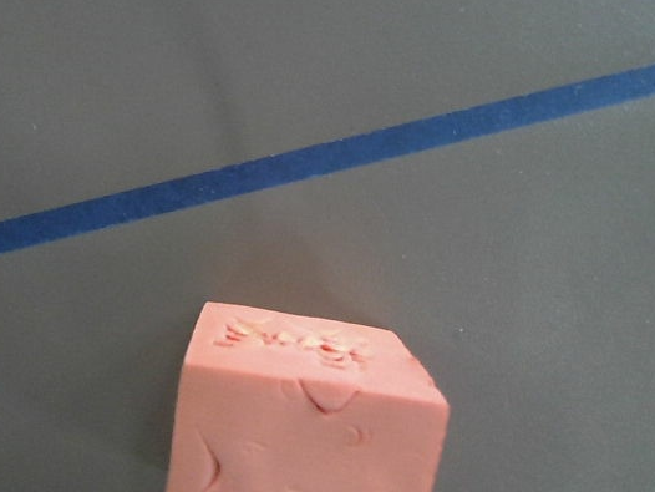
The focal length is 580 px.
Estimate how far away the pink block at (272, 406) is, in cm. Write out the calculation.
Physical size ≈ 5.9 cm
Edge pixels: (179, 395), (445, 427)
Size in the image = √((445 − 179)² + (427 − 395)²) = 268 px
Depth = focal length × physical size / size in the image = 580 × 5.9 / 268 = 12.8 cm
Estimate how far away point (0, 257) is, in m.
0.181
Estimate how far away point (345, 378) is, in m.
0.132
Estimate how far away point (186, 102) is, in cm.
18.1
